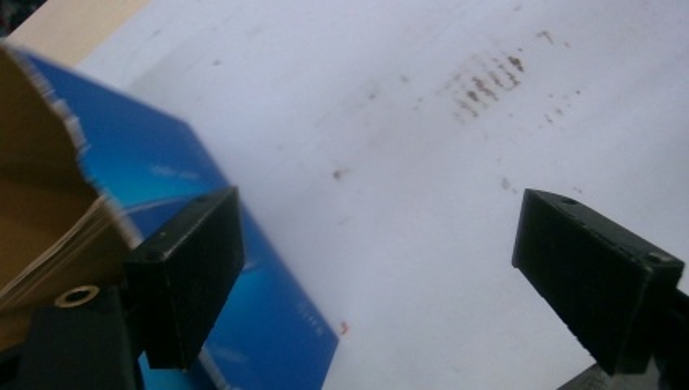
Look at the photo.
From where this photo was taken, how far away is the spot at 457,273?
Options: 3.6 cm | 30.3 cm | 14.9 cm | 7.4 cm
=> 30.3 cm
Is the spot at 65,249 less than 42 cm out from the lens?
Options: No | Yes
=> Yes
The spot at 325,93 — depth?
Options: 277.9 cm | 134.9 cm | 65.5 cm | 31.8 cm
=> 31.8 cm
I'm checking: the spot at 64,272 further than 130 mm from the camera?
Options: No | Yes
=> Yes
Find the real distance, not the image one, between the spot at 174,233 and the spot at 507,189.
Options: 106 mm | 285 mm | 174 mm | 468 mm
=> 285 mm
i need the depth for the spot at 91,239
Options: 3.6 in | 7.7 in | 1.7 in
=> 7.7 in
